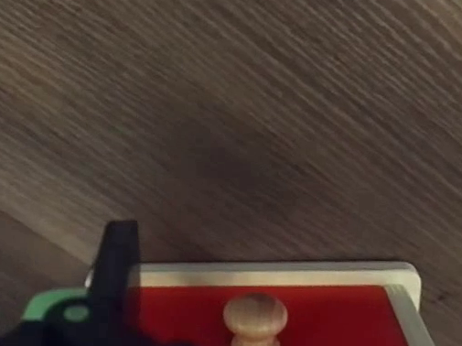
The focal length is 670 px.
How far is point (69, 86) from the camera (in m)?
0.28
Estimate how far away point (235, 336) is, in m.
0.25
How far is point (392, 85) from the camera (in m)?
0.28
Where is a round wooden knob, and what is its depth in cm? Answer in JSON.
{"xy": [252, 312], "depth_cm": 24.5}
